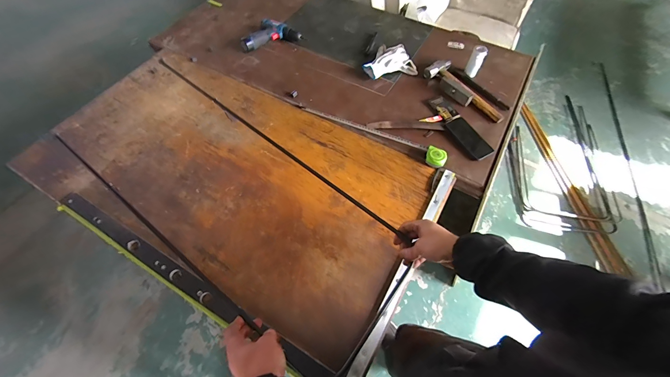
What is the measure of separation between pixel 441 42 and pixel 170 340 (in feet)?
5.59

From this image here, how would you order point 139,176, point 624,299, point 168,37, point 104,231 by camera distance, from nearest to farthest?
point 624,299 < point 104,231 < point 139,176 < point 168,37

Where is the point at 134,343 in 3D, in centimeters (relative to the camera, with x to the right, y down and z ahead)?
(-89.8, 69.2, 130.3)

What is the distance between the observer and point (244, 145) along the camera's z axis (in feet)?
2.98

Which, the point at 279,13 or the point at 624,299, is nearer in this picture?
the point at 624,299

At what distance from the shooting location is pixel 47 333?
130.0 cm

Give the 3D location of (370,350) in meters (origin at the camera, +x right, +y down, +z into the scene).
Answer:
(0.077, 0.352, 0.633)

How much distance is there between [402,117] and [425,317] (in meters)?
0.94

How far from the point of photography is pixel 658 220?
1540mm

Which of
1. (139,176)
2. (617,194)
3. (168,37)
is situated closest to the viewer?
(139,176)

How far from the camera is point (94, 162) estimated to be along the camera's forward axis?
876 millimetres

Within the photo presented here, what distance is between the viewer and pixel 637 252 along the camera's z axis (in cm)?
150.4

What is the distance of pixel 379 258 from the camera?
2.383ft

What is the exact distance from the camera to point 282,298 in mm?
687

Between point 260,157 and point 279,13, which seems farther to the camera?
point 279,13

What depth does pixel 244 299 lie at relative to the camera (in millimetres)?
683

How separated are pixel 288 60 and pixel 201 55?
13.21 inches

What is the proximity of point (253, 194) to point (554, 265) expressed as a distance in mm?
691

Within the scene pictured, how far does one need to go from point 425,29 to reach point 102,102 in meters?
1.25

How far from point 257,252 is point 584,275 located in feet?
2.09

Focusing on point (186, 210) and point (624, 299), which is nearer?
point (624, 299)

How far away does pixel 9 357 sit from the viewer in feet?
4.18

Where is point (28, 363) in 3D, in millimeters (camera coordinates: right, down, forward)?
(-1366, 777, 1300)
